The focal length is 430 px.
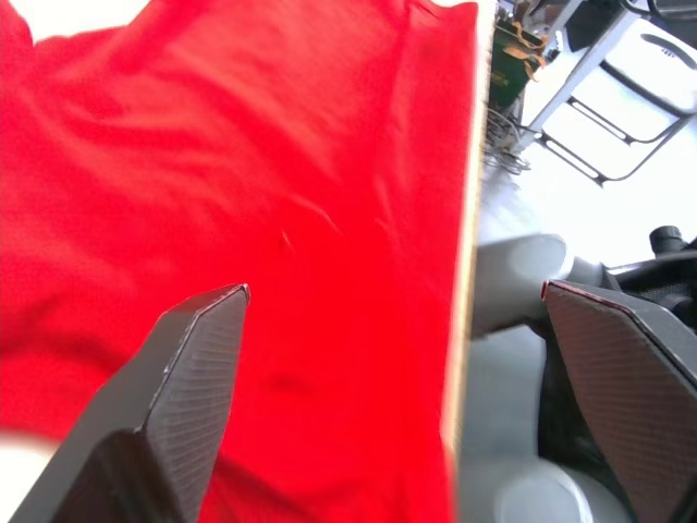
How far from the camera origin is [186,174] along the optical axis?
0.694 ft

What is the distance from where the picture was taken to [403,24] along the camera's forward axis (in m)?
0.363

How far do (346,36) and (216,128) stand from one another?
15.6 cm

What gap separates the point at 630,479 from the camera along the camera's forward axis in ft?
0.234

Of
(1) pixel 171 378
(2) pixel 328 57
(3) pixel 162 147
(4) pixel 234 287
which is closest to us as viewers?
(1) pixel 171 378

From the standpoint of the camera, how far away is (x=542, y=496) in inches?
12.04

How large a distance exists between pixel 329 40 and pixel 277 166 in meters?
0.149

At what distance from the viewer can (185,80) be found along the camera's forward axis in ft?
0.838

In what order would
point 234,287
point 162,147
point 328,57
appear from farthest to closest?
point 328,57 → point 162,147 → point 234,287

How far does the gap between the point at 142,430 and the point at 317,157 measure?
0.664 ft

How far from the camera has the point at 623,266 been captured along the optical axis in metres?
0.441

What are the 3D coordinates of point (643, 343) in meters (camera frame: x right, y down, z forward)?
(0.049, 0.014, 0.070)

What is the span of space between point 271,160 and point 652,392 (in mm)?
202

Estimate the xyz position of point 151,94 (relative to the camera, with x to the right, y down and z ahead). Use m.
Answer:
(-0.113, -0.095, 0.243)

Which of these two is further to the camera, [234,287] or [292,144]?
[292,144]

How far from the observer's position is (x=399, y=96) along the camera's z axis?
0.993 feet

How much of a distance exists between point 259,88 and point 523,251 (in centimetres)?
30.0

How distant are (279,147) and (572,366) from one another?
0.627 feet

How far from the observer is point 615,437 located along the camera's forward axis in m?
0.075

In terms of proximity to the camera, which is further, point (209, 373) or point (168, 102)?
point (168, 102)

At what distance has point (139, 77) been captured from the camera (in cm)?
24.9

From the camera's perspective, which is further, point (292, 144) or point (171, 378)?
point (292, 144)

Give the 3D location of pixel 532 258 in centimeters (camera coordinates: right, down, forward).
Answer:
(18.1, -0.2, 42.3)
